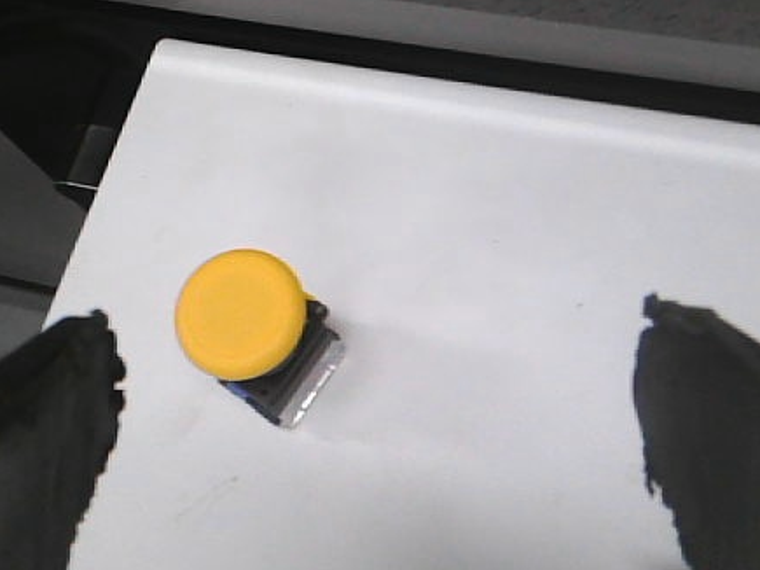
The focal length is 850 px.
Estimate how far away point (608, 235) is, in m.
0.320
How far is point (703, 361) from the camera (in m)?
0.098
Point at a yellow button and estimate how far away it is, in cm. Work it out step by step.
Location: (243, 303)
Edges: (214, 375), (266, 253)
Apparent span = sqrt((266 - 214)**2 + (375 - 253)**2) = 133 px
True span ~ 3.7 cm
Distance = focal length * true span / apparent span = 850 * 3.7 / 133 = 23.6 cm
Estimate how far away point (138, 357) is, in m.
0.319
